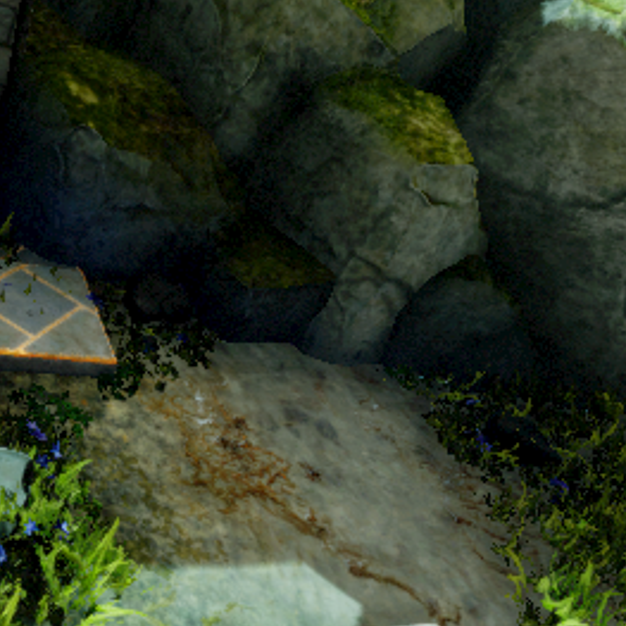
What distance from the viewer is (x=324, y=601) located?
4924 millimetres

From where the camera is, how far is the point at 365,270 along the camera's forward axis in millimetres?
6810

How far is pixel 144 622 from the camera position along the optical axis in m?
4.09

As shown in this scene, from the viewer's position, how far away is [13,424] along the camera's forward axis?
469 cm

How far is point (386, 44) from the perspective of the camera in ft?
22.6

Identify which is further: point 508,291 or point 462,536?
point 508,291

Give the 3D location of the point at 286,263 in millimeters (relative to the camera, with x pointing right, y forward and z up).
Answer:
(-271, 6643, 437)

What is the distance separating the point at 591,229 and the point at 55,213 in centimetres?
456

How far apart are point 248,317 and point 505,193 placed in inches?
106

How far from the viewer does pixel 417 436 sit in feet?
23.0

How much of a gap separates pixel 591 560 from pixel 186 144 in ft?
14.6

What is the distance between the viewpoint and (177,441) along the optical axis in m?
5.39

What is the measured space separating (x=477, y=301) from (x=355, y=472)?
2151 mm

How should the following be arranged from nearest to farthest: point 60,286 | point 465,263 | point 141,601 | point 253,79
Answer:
point 141,601 → point 60,286 → point 253,79 → point 465,263

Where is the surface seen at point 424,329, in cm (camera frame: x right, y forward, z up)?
(97, 753, -15)

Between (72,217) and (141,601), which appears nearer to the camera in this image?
(141,601)

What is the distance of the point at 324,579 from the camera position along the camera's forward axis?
507cm

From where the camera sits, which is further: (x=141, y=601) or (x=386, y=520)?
(x=386, y=520)

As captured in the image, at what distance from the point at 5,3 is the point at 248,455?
3997 mm

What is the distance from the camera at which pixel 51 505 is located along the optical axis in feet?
13.3

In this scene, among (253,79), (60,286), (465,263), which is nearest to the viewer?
(60,286)

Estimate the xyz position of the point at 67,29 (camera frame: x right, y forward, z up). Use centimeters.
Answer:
(-241, 708, 279)

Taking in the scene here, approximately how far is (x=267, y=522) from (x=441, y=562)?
1.37 meters
